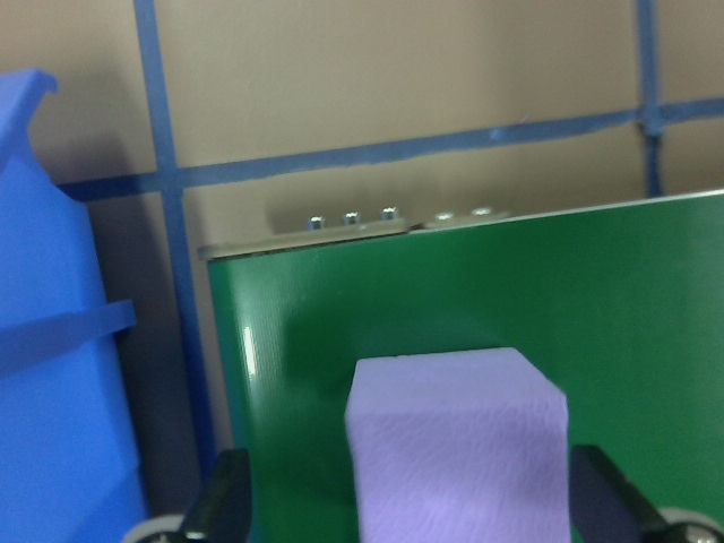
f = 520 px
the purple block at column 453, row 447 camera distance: 16 cm
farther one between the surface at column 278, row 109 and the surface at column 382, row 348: The surface at column 278, row 109
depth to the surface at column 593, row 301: 20 cm
